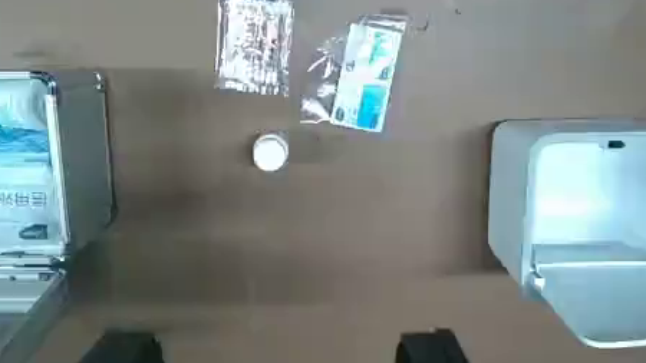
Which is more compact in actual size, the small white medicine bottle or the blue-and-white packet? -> The small white medicine bottle.
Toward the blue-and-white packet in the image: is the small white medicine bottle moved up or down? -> Up.
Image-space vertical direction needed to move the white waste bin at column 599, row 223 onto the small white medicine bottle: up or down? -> Up.
